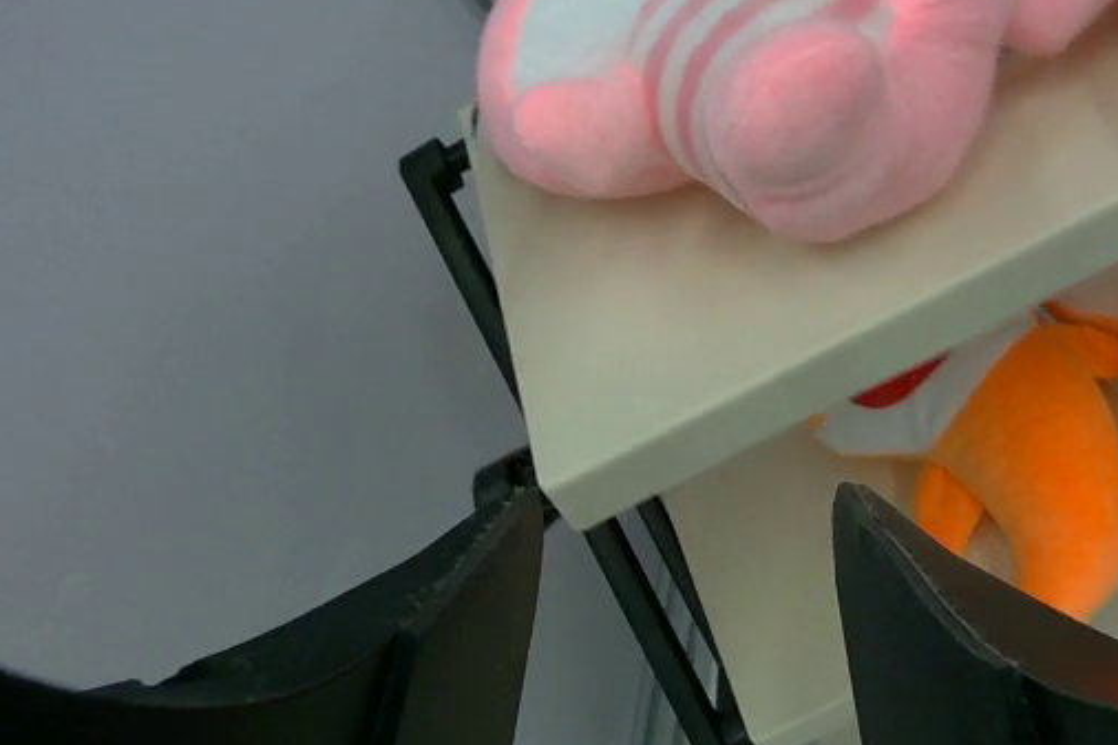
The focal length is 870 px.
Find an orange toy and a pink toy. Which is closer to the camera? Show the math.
Orange toy: pixel (1013, 434), depth ≈ 35.5 cm
Pink toy: pixel (663, 51), depth ≈ 22.2 cm
Comparison: 22.2 < 35.5
Closer: pink toy
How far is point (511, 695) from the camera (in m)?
0.12
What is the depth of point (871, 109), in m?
0.20
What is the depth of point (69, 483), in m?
0.33
